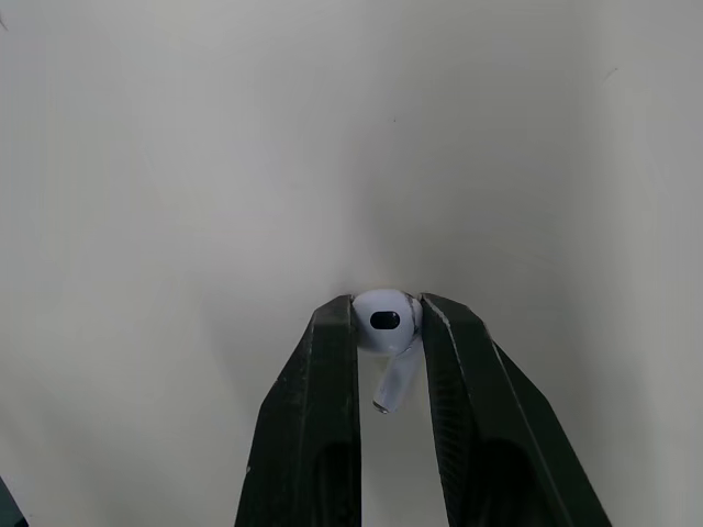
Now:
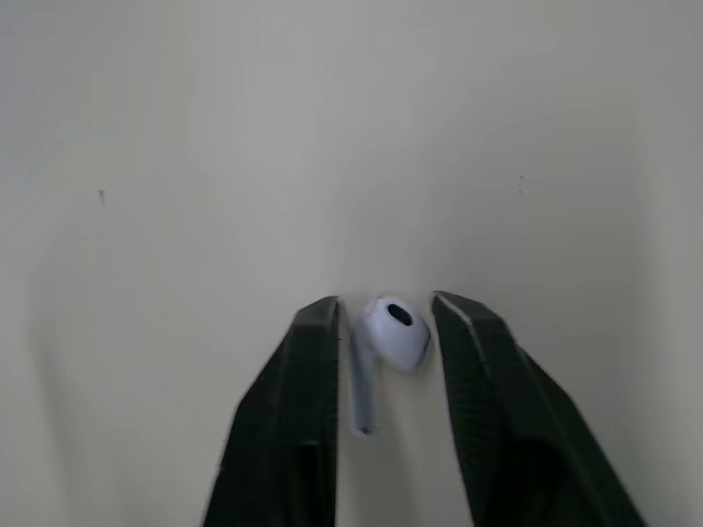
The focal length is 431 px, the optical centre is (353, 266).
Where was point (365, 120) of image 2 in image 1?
out of view
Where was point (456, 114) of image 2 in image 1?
out of view
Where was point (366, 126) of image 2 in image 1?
out of view
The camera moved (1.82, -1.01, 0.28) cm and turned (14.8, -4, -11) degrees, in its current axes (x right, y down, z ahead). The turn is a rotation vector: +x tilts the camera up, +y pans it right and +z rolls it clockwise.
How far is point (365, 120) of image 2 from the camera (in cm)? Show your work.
Same point in image 1: out of view, so can't triangulate
Depth ~ 10.3 cm
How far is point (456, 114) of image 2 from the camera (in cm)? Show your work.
Same point in image 1: out of view, so can't triangulate
Depth ~ 9.9 cm
